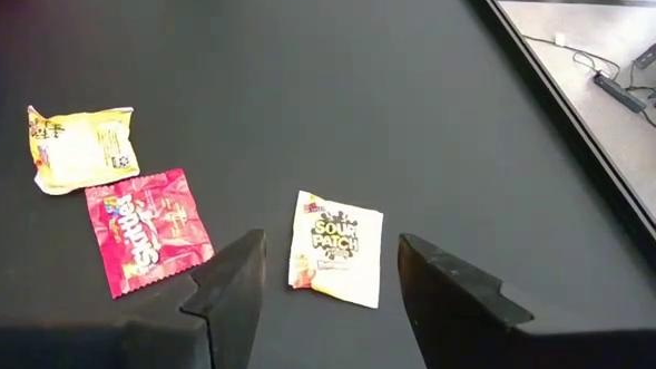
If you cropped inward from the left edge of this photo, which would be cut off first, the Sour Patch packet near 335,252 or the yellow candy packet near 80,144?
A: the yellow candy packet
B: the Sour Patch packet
A
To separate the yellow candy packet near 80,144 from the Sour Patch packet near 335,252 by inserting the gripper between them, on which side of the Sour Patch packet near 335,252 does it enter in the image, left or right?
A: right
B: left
B
